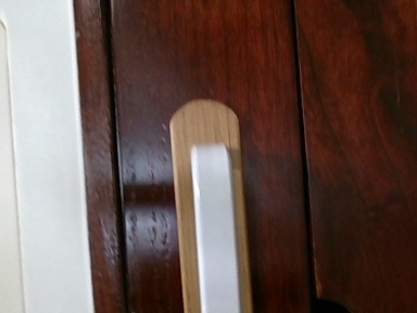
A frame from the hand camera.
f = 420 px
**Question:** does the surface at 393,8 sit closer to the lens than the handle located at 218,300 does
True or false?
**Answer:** False.

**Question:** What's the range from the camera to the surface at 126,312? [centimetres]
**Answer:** 17.8cm.

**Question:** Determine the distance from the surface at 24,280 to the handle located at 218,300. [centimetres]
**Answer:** 8.7cm.

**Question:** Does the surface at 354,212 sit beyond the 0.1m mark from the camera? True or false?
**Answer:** True.

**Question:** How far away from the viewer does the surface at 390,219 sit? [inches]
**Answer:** 7.1in.

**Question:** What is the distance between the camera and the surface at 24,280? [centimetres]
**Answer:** 18.0cm.

